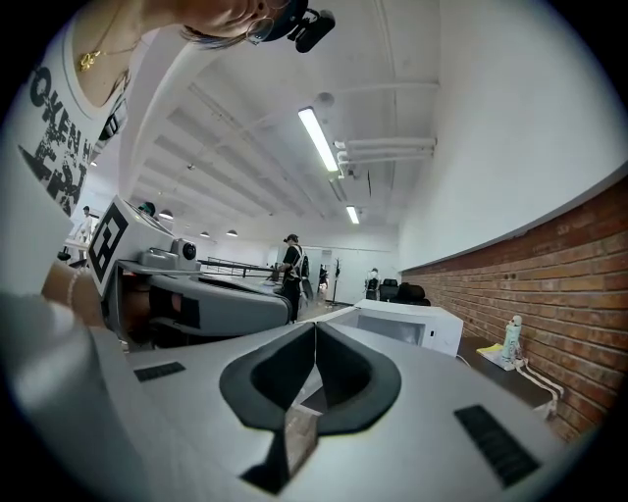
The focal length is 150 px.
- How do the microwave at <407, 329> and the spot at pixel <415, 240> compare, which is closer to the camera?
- The microwave at <407, 329>.
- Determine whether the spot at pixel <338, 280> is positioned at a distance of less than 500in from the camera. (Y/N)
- Y.
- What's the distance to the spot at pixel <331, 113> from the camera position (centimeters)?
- 161.4cm.
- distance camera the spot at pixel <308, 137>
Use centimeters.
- 229.2cm.
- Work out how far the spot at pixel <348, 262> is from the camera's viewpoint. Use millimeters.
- 5422mm.
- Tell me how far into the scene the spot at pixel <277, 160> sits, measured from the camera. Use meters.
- 3.021m.
